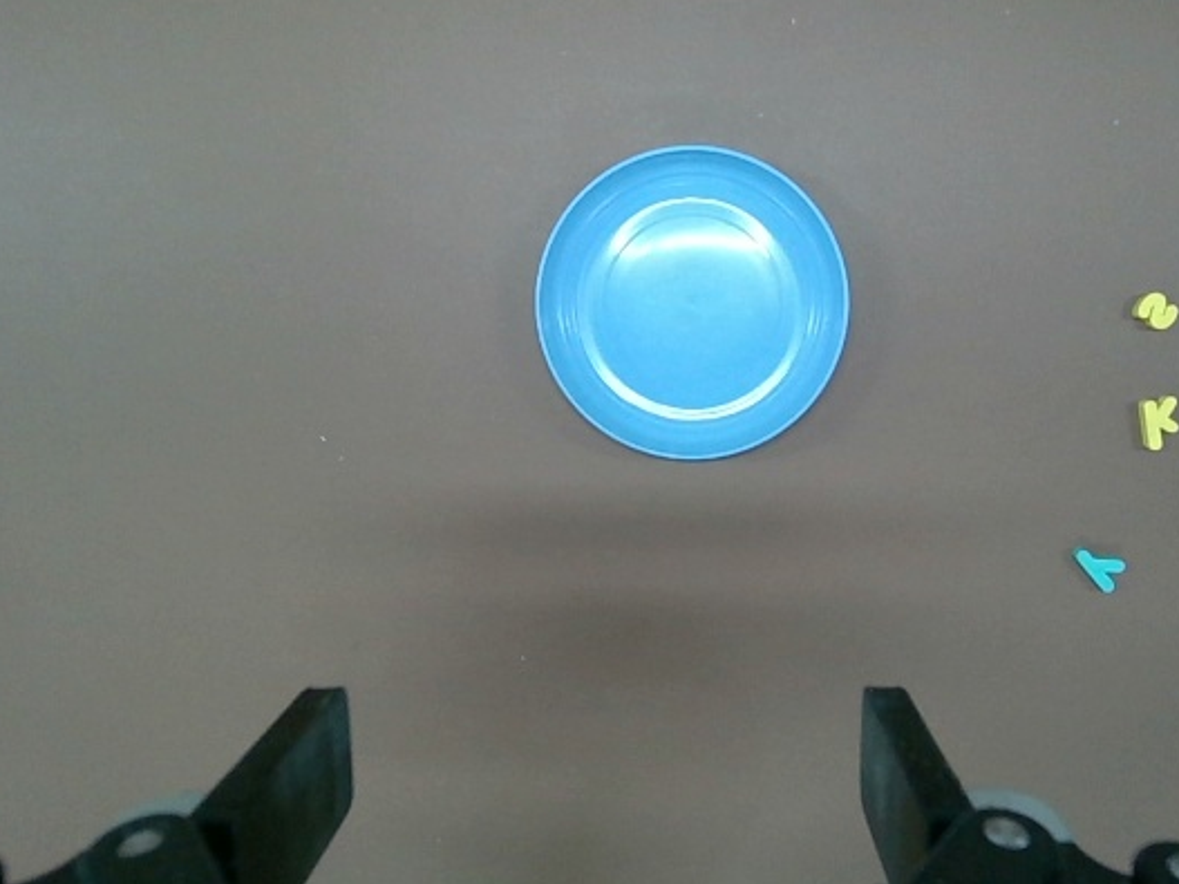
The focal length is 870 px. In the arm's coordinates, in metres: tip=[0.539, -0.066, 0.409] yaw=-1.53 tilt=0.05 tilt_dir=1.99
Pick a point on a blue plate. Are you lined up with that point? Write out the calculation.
Blue plate: pixel (692, 285)
Spot straight below the gripper: (676, 408)
Gap right in the image ≈ 0.012 m
Gap up in the image ≈ 0.080 m
Image right, in the arm's axes = (cos(yaw), sin(yaw)) = (cos(-1.53), sin(-1.53)) = (0.041, -0.999)
Image up, in the arm's axes = (-sin(yaw), cos(yaw)) = (0.999, 0.041)
Move = gap right × image right + gap up × image up = 0.012 × (0.041, -0.999) + 0.080 × (0.999, 0.041) = (0.080, -0.009) m
New position = tip + move = (0.539, -0.066) + (0.080, -0.009) = (0.619, -0.075) m
Distance to move = √(0.080² + (-0.009)²) = 0.081 m
Lined up (within 0.02 m)? 0.081 ≥ 0.02, so no
